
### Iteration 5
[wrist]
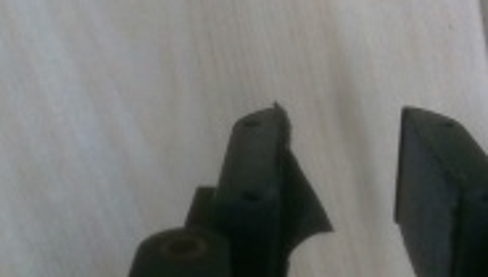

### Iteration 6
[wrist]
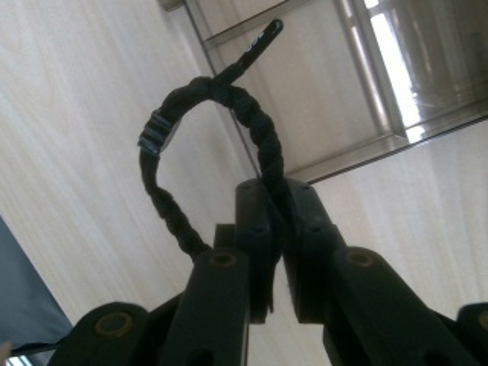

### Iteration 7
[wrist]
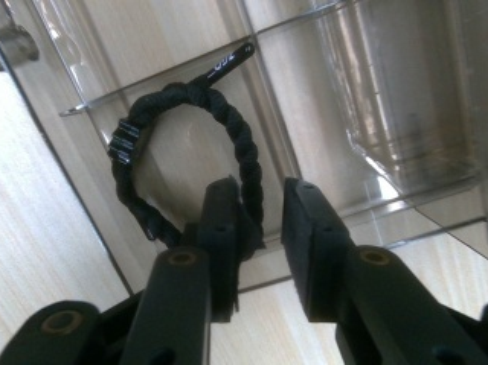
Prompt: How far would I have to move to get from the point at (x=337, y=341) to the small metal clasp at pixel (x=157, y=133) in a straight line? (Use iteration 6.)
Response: roughly 6.9 cm

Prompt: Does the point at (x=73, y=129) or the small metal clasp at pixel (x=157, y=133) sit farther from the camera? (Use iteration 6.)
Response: the point at (x=73, y=129)

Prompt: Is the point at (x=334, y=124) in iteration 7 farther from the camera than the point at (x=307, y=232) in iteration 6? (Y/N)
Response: Y

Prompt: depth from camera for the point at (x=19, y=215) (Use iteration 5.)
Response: roughly 15.0 cm

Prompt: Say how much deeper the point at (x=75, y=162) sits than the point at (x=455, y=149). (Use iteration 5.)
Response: roughly 6.3 cm

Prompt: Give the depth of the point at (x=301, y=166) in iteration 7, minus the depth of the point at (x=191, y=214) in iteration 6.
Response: -5.2 cm

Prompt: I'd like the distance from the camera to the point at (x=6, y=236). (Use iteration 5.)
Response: roughly 15.2 cm

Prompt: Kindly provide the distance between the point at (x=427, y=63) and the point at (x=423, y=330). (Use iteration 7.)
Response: roughly 10.2 cm

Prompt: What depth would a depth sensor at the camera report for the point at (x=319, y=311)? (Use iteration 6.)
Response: roughly 7.8 cm

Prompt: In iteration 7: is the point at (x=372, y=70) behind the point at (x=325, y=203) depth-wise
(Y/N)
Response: Y

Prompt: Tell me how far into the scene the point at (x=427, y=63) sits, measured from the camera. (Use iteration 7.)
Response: roughly 12.1 cm

